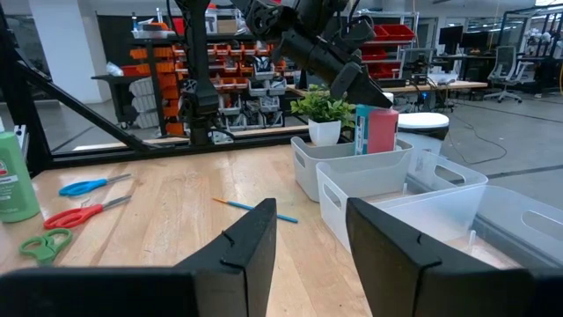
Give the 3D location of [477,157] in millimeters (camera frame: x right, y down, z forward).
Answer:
(2043, -57, 2959)

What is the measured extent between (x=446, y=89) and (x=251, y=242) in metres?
3.174

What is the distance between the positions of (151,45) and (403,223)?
2909 mm

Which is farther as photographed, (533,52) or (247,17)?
(533,52)

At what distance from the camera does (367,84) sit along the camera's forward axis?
1.448 ft

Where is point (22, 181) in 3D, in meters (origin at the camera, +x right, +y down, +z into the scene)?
(-0.412, 0.030, 0.445)

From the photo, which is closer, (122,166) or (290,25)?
(290,25)

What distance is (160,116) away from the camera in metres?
2.712

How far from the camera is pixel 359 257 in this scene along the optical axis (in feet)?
0.301

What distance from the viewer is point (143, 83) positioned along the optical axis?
2.798m

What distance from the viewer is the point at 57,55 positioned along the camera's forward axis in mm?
4398

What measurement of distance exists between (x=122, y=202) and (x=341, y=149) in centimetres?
42.6

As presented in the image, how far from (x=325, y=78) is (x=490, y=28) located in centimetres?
559.9

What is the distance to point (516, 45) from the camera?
4.481 m

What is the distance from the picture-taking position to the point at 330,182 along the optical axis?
373 mm

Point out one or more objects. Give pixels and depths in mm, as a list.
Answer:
- blue bottle (361, 123): 537 mm

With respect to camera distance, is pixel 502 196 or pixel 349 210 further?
pixel 502 196

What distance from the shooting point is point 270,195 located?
1.677 feet
